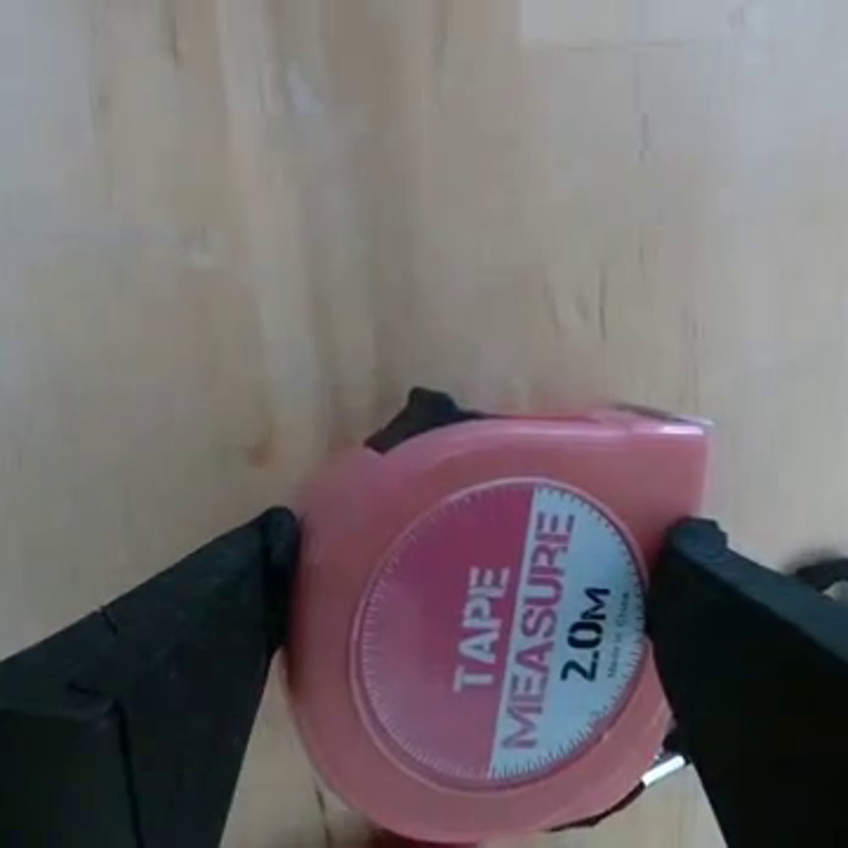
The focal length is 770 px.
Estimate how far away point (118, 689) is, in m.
0.060
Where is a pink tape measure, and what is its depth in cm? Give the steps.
Location: (474, 691)
Edges: (296, 604), (644, 634)
Span in pixels = √((644 - 296)² + (634 - 604)²) = 349 px
Actual span ≈ 4.6 cm
Distance = focal length × actual span / span in pixels = 770 × 4.6 / 349 = 10.1 cm
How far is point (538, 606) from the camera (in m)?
0.096
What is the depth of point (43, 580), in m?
0.095
